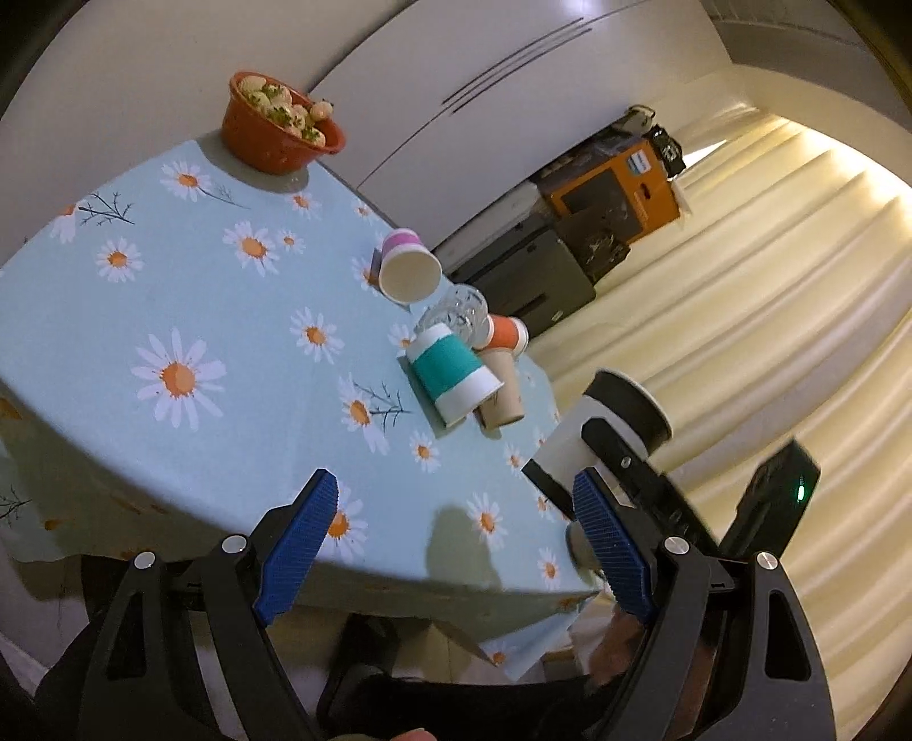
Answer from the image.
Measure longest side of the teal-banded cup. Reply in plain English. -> 9.4 cm end to end.
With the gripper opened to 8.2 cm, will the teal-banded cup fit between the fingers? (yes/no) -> yes
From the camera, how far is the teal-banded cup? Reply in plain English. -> 33.9 cm.
